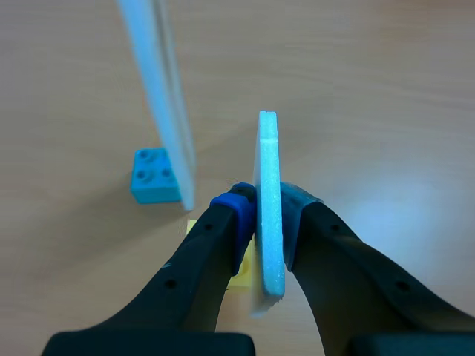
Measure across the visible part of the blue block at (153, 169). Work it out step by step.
Real size ≈ 3.5 cm
Opposite edges: (152, 148), (156, 202)
Size in pixels = √((156 − 152)² + (202 − 148)²) = 54 px
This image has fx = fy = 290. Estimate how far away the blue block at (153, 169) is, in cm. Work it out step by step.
Depth = focal length × real size / size in pixels = 290 × 3.5 / 54 = 18.8 cm
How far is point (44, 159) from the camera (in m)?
0.21
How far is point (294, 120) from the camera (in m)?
0.23
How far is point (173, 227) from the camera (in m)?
0.19
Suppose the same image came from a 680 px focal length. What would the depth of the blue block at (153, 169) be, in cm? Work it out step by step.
Depth = focal length × real size / size in pixels = 680 × 3.5 / 54 = 44.1 cm
